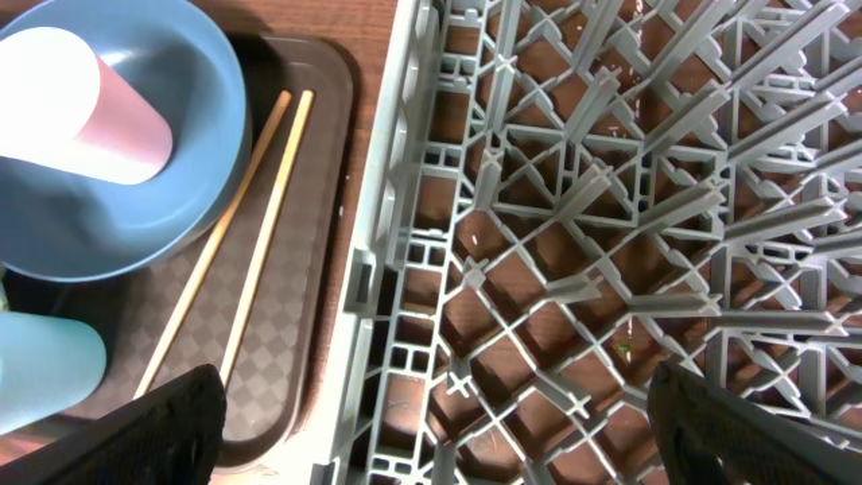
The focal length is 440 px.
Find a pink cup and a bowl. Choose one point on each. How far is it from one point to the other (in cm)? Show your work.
Pink cup: at (82, 127), depth: about 23.2 cm
Bowl: at (88, 228), depth: about 31.0 cm
Difference in the image plane: about 7.8 cm
Depth difference = 31.0 - 23.2 = 7.8 cm
Total distance = sqrt(difference in the image plane^2 + depth difference^2) = sqrt(7.8^2 + 7.8^2) = 11.0 cm
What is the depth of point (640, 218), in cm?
27.6
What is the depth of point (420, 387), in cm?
28.3
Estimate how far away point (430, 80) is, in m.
0.29
